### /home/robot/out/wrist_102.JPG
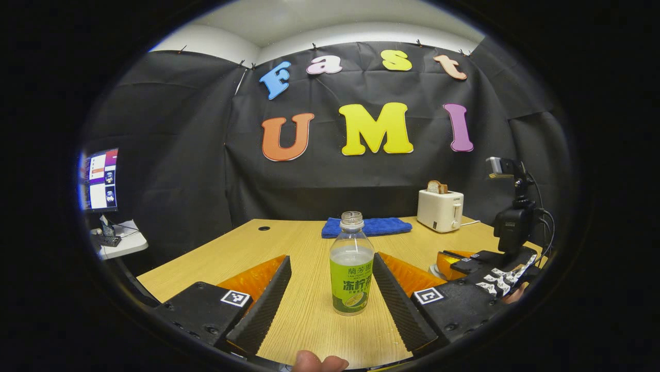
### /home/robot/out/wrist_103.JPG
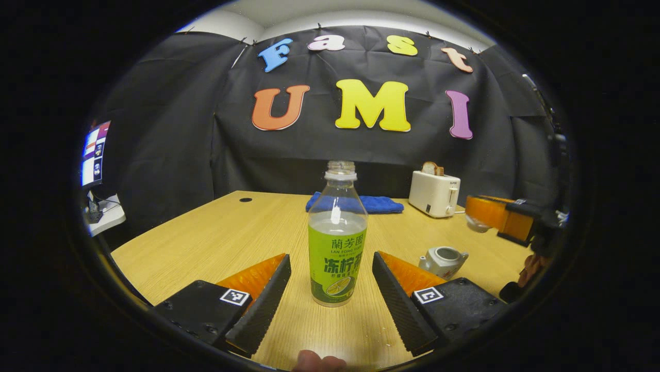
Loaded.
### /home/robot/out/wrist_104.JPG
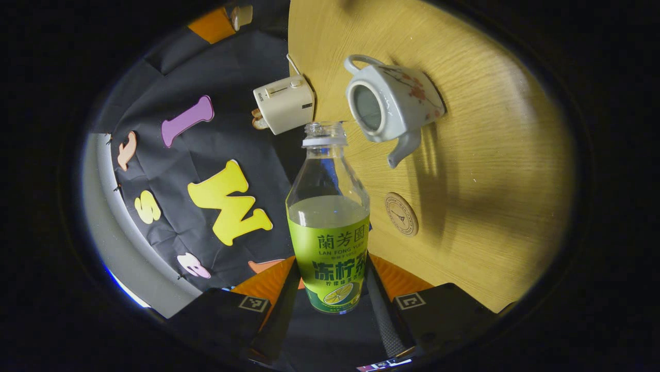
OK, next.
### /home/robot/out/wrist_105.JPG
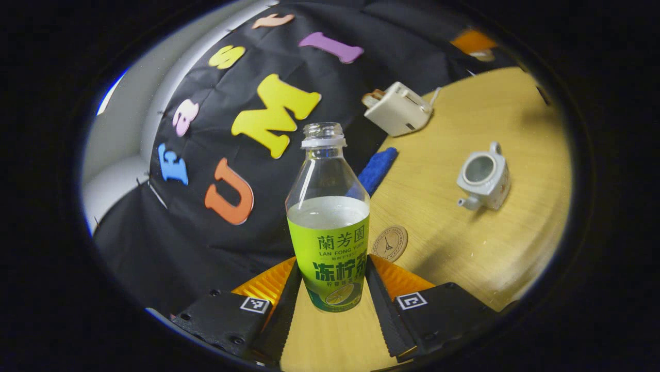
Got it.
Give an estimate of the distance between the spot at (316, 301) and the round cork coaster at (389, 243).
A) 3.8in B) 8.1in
B) 8.1in
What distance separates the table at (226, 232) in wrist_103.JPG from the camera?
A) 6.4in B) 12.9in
B) 12.9in
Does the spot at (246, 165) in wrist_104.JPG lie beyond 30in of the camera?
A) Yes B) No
B) No
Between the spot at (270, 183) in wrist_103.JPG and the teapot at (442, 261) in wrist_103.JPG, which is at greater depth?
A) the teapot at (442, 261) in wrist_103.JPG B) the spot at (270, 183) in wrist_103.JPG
B) the spot at (270, 183) in wrist_103.JPG
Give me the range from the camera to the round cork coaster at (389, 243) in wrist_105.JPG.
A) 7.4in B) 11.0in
B) 11.0in
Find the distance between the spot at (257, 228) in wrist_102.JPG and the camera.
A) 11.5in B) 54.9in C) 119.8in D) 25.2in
D) 25.2in
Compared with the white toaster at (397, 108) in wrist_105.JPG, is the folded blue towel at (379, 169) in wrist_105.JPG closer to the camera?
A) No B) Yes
A) No
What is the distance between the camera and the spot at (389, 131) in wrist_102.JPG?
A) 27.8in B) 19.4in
A) 27.8in
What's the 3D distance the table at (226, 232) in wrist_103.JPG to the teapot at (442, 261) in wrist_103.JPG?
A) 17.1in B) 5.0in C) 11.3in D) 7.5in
A) 17.1in
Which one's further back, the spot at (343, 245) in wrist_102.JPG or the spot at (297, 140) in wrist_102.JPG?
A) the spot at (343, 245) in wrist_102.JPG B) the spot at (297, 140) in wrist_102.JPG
B) the spot at (297, 140) in wrist_102.JPG
